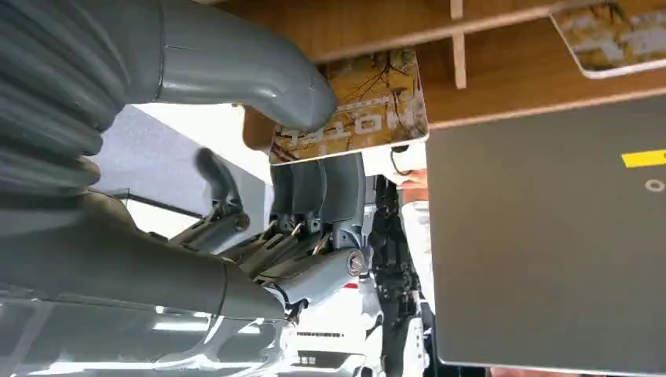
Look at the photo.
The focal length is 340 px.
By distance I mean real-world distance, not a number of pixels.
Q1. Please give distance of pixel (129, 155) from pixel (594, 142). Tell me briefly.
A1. roughly 273.9 cm

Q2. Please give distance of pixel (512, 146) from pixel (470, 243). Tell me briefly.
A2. roughly 9.3 cm

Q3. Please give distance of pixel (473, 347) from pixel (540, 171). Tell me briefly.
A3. roughly 14.2 cm

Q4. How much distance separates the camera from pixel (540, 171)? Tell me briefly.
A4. That's 26.1 cm.

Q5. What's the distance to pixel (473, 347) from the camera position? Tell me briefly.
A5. Pixel (473, 347) sits about 22.0 cm away.

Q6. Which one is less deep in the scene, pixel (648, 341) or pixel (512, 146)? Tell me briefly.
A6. I'd say pixel (648, 341).

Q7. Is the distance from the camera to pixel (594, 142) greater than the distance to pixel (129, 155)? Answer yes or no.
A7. no

